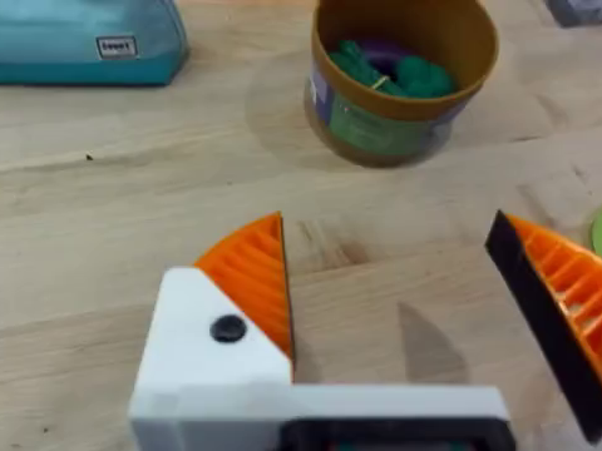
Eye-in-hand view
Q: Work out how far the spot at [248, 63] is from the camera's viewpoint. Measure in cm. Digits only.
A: 33.4
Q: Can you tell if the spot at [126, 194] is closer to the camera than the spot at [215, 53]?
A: yes
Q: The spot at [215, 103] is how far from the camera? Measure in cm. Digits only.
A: 31.9
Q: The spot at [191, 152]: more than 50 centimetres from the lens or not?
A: no
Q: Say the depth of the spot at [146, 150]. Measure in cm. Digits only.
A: 30.0
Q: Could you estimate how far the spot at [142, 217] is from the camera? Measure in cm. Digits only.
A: 28.4
